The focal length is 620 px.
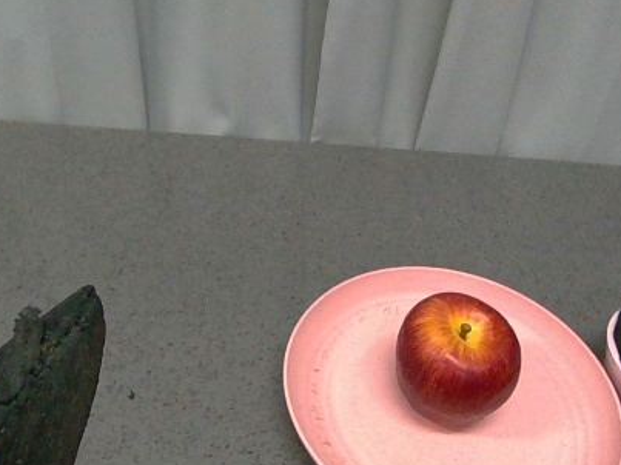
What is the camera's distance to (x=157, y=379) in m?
0.44

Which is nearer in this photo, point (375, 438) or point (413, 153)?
point (375, 438)

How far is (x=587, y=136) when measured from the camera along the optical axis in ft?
2.40

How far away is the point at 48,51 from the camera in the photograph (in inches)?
26.93

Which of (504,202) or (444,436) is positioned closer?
(444,436)

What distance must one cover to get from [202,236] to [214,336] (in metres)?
0.13

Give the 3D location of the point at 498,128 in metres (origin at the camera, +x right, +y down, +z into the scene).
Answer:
(0.221, -0.123, 0.723)

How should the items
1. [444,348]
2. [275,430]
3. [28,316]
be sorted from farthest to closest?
[275,430] → [444,348] → [28,316]

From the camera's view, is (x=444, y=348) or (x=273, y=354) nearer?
(x=444, y=348)

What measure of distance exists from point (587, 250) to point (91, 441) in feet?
1.57

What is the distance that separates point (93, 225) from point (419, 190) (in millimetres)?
341

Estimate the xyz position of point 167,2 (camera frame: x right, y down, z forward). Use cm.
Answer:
(-15.6, -25.1, 65.3)

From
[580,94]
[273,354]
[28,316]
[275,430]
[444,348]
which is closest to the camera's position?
[28,316]

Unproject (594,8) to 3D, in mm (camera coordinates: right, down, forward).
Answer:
(298, -236, 636)

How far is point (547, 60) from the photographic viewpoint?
2.226 ft

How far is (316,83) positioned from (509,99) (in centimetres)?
22.3

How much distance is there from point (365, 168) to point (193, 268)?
254 millimetres

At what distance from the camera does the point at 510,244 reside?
23.84 inches

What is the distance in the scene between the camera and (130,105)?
72.5 cm

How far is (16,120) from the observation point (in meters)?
0.74

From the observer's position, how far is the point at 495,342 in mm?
393

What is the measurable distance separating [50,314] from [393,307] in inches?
16.67

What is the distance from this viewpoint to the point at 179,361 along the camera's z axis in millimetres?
455
